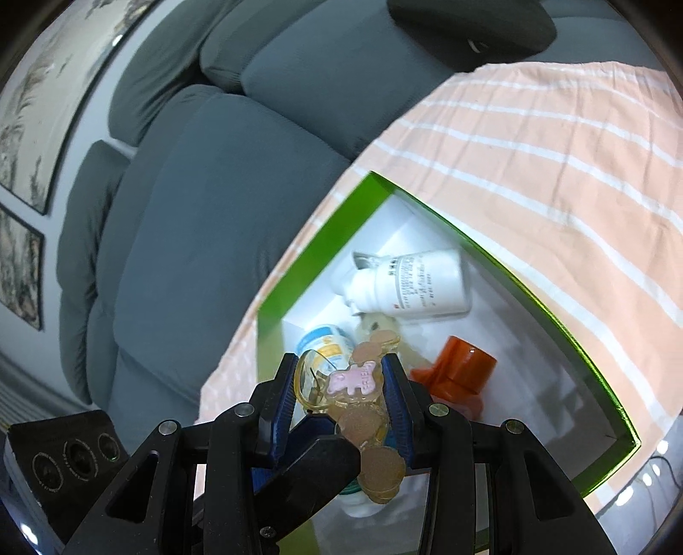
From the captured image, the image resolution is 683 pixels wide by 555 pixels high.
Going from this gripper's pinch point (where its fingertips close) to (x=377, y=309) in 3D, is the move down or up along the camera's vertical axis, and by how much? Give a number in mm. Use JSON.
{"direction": "up", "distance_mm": 25}

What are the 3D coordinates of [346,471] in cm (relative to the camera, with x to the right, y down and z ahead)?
(0.2, 5.5, 6.7)

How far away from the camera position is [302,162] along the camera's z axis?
397mm

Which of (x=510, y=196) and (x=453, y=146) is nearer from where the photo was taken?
(x=510, y=196)

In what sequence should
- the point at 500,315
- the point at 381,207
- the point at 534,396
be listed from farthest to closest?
the point at 381,207
the point at 500,315
the point at 534,396

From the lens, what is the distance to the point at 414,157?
303mm

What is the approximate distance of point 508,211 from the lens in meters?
0.178

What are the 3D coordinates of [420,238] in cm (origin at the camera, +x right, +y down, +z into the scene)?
(7.6, -5.1, 23.9)

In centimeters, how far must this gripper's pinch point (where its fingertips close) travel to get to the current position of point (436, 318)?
9.5

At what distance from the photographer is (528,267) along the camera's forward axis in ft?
0.498

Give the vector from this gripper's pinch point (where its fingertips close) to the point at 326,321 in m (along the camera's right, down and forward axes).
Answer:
(-0.016, -0.004, 0.167)

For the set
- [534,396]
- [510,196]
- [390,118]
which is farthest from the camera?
[390,118]

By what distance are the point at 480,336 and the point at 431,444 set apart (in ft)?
0.366

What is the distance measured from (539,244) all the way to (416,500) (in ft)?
0.645

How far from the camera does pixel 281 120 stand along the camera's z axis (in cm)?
38.0

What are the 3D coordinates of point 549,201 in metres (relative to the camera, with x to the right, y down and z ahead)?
(0.160, -0.070, 0.146)

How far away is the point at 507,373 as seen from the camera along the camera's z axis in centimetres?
13.2

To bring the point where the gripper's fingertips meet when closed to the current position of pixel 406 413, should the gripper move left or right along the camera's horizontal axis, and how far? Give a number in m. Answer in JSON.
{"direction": "right", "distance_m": 0.021}

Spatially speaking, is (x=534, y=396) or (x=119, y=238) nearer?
(x=534, y=396)

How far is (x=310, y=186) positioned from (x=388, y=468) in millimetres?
409

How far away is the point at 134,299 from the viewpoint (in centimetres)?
45.1

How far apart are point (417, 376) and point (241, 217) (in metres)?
0.376

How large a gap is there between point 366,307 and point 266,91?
42.8 cm

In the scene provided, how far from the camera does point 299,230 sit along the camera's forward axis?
1.394 feet

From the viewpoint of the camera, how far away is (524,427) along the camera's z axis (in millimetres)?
62

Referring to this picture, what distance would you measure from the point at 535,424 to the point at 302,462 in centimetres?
12.7

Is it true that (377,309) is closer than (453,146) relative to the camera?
Yes
